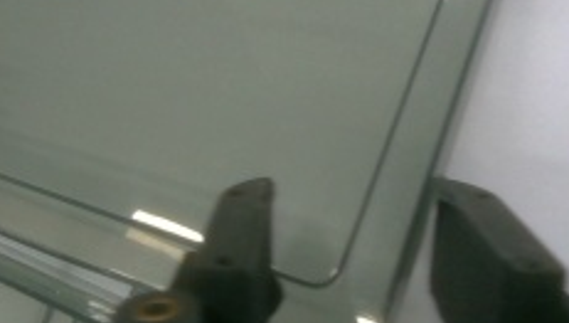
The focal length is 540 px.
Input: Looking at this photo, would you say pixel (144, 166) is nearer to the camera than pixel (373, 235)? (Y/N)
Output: N.
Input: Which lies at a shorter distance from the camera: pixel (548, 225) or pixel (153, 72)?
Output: Pixel (548, 225).
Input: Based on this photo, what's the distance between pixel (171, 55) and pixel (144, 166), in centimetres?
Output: 3.7 centimeters.
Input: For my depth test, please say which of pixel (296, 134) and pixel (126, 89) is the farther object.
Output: Pixel (126, 89).
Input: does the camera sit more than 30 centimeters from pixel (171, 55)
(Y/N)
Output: N.
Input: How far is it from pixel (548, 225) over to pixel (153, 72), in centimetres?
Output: 11.8 centimeters.
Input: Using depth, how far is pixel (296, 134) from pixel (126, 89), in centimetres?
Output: 5.9 centimeters.
